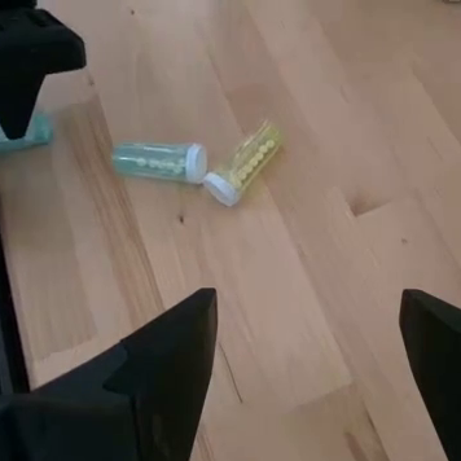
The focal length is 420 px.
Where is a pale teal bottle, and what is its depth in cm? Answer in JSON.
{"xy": [172, 162], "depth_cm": 28.7}
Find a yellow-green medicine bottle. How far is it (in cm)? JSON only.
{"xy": [228, 180], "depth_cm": 27.8}
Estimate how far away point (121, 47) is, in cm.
34.8
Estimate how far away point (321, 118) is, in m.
0.317
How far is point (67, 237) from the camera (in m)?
0.296
